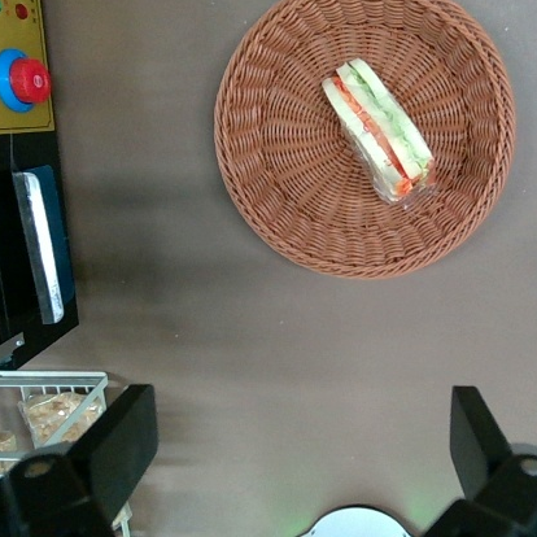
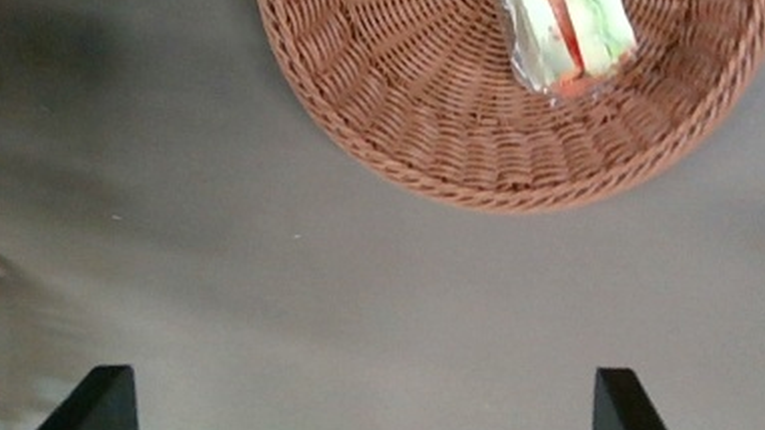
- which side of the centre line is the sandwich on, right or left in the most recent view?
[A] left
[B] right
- B
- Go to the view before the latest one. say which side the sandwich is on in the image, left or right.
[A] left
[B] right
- B
